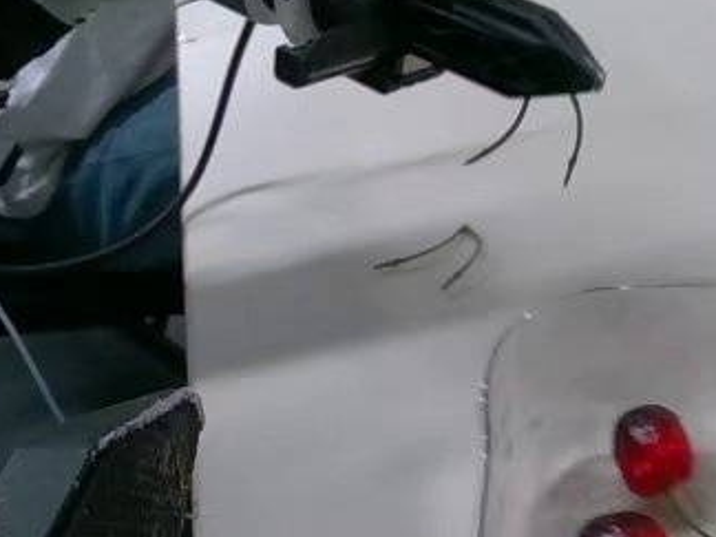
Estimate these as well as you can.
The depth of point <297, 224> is 47.5 cm.
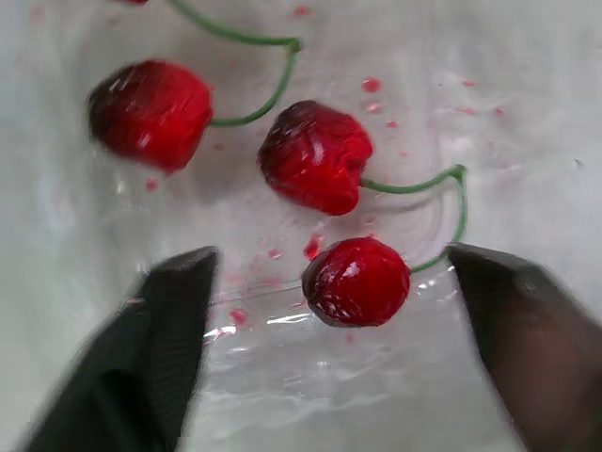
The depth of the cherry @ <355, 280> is 9.9 cm.
